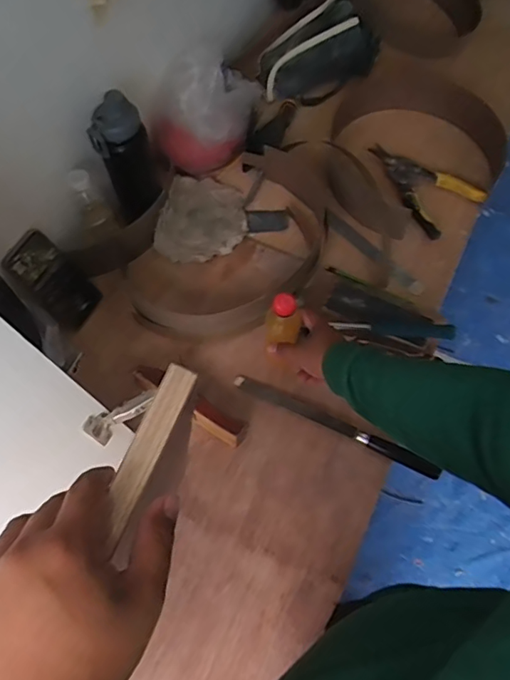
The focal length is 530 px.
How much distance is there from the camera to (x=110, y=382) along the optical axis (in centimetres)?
83.2

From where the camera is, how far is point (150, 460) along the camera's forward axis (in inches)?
12.96

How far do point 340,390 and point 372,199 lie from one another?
443 mm

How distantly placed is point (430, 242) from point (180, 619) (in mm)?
725

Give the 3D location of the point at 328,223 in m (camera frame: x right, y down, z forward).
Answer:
(0.135, -0.216, 0.977)

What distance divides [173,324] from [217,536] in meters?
0.325

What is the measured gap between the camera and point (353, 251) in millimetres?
966

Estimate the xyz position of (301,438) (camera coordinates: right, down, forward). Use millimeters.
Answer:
(71, 148, 798)

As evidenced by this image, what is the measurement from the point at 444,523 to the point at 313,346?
0.867 m

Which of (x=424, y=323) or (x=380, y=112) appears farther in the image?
(x=380, y=112)

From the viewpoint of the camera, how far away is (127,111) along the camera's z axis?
77.7 cm

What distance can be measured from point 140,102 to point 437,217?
1.901 ft

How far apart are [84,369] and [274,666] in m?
0.522

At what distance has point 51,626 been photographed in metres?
0.248

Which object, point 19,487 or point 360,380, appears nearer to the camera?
point 360,380

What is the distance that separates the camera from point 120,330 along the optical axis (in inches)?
35.34

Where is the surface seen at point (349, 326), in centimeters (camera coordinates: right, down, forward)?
(15.3, -2.1, 85.5)

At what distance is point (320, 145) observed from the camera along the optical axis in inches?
37.02

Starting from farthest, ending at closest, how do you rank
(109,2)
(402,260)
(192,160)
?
(192,160)
(402,260)
(109,2)

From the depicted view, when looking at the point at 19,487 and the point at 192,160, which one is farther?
the point at 192,160

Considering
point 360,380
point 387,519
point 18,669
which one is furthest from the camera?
point 387,519

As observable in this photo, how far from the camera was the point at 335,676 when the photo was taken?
322mm

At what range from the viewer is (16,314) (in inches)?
28.10
